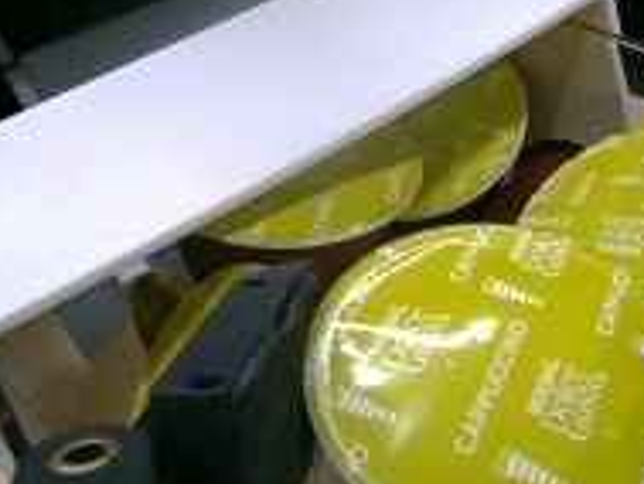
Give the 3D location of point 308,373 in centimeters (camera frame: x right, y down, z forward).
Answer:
(-0.1, 1.5, 8.7)

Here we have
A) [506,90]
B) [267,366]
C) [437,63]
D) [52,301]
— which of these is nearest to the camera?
[267,366]

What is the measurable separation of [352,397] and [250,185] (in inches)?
1.88

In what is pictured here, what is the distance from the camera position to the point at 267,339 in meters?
0.08

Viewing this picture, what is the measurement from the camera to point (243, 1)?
1831 millimetres

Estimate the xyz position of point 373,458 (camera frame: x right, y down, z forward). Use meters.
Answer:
(0.006, 0.023, 0.079)

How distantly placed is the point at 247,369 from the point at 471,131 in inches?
4.24

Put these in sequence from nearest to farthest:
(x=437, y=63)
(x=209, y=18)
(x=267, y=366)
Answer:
(x=267, y=366), (x=437, y=63), (x=209, y=18)

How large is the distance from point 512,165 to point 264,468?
0.12m

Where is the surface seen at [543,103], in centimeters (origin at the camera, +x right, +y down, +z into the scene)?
(5.3, -3.3, 17.2)

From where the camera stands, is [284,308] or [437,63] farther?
[437,63]

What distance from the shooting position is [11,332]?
0.12 m

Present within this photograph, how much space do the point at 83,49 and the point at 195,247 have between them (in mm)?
1697

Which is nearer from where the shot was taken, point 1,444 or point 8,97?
point 1,444

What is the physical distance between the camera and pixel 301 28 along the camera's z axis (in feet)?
0.53

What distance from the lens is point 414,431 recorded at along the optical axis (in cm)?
8.0

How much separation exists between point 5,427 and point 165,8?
175.3cm

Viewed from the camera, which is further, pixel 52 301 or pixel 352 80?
pixel 352 80

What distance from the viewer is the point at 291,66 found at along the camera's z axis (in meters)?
0.15

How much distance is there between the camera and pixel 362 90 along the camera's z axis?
0.446 feet

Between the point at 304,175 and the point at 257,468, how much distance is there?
73 mm

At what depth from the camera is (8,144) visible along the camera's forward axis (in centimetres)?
14.9

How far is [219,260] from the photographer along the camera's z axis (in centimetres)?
13.4
